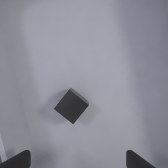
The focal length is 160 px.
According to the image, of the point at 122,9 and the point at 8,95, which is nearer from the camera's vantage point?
the point at 8,95

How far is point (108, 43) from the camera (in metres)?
0.215

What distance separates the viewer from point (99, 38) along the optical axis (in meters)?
0.215

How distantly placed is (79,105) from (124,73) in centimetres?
7.6

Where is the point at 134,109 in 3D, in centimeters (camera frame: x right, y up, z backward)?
(6.8, -3.5, -22.0)

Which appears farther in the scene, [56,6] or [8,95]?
[56,6]

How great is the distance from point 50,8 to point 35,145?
0.184 metres

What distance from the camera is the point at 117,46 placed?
0.215 meters

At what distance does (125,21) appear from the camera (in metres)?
0.214

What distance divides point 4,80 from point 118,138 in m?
0.162

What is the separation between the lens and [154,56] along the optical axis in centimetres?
21.6

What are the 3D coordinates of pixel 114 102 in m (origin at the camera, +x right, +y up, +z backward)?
(0.041, -0.026, -0.220)

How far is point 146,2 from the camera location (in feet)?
0.696

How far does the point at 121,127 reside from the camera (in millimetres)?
221

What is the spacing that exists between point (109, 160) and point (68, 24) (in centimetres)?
19.2

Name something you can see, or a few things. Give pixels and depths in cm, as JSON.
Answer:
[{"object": "cube", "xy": [72, 106], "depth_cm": 19.0}, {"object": "bin", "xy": [109, 64], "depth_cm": 21.7}]

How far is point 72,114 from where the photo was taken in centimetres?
19.1
